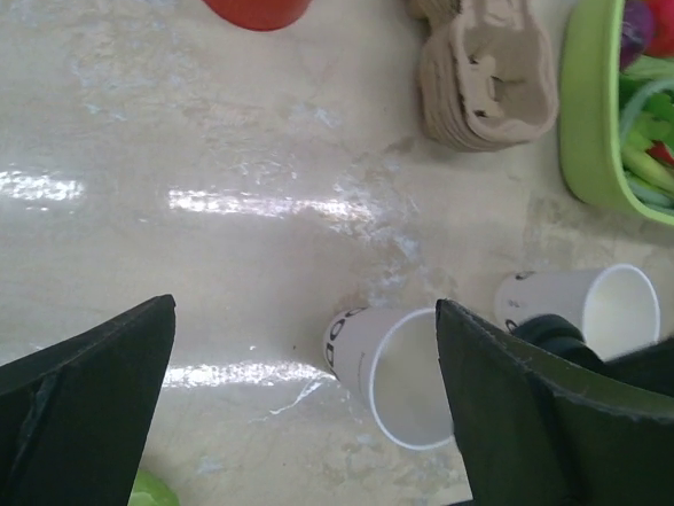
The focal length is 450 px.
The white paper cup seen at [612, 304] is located 33.0 centimeters from the end effector's fingertips.
